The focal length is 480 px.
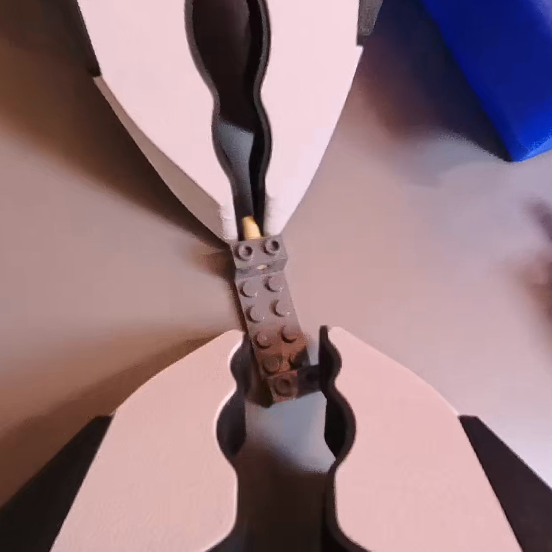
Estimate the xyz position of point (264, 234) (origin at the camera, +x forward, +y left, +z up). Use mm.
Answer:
(153, 3, 10)

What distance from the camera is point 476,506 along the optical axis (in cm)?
6.9

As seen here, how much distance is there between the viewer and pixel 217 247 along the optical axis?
0.157 meters

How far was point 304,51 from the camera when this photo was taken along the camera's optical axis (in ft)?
0.408

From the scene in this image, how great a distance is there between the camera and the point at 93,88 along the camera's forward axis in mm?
172

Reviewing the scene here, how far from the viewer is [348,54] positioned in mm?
126

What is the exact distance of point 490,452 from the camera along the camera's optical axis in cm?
8.0

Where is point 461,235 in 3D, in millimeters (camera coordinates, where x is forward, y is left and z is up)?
(171, -65, 11)

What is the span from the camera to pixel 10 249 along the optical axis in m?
0.148

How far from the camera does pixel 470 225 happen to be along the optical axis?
0.173 metres

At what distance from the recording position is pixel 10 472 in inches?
4.88
